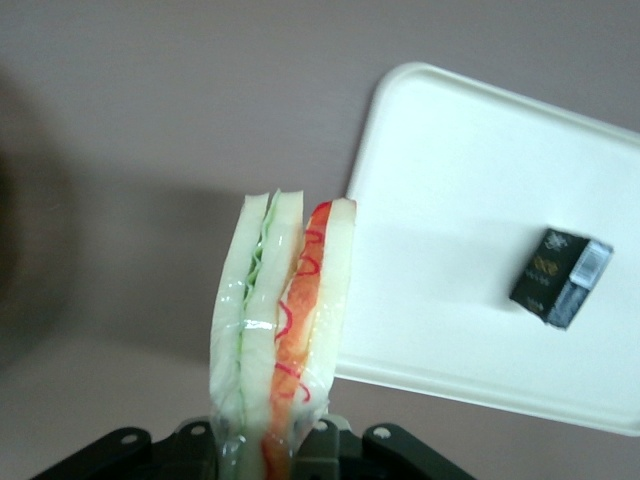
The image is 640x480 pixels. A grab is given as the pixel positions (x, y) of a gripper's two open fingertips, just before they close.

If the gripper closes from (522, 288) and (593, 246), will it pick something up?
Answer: No

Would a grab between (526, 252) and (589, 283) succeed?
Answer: Yes

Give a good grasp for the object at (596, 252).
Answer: [[533, 324], [586, 230]]

